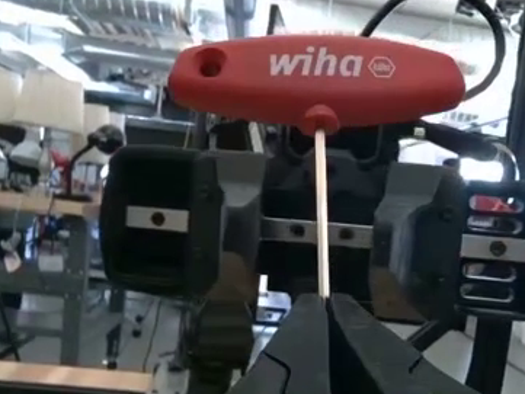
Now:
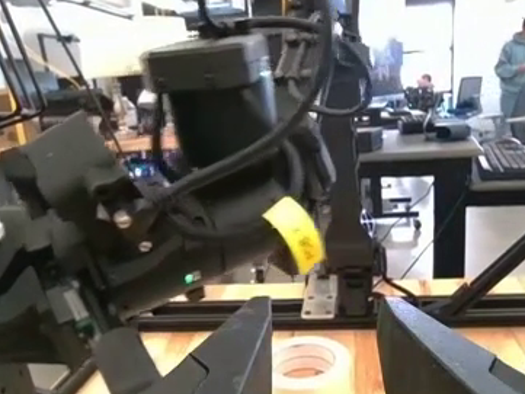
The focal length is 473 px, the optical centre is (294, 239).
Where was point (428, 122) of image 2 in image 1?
hidden
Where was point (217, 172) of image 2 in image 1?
moved
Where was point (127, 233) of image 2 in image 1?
moved
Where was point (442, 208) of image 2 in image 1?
hidden
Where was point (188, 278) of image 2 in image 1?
moved
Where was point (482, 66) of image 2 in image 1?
hidden
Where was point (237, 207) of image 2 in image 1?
moved
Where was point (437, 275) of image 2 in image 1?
hidden
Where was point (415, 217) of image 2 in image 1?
hidden
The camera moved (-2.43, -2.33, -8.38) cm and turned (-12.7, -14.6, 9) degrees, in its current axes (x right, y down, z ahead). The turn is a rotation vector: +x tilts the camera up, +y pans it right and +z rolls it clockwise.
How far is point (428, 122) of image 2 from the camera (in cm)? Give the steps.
Same point in image 1: hidden, so can't triangulate
Depth by eye ≈ 136.4 cm
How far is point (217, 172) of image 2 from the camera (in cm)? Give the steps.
Same point in image 1: it moved, so can't triangulate
Depth by eye ≈ 23.1 cm
